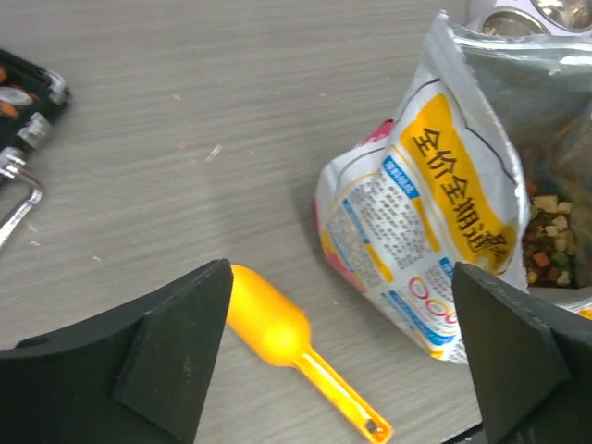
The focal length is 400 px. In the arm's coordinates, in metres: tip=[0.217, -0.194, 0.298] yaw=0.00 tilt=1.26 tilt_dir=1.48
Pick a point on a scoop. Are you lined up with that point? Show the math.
Scoop: at (267, 321)
Going straight down, the gripper lands at: (272, 337)
Offset right in the picture ≈ -0.004 m
Offset up in the picture ≈ 0.014 m
Picture right, in the arm's axes = (cos(yaw), sin(yaw)) = (cos(0.00), sin(0.00)) = (1.000, 0.000)
Picture up, in the arm's axes = (-sin(yaw), cos(yaw)) = (0.000, 1.000)
Move = offset right * picture right + offset up * picture up = -0.004 * (1.000, 0.000) + 0.014 * (0.000, 1.000) = (-0.004, 0.014) m
Target = tip + move = (0.217, -0.194) + (-0.004, 0.014) = (0.213, -0.180) m
Length of the move = sqrt((-0.004)^2 + 0.014^2) = 0.015 m
Lined up (within 0.02 m)? 0.015 < 0.02, so yes
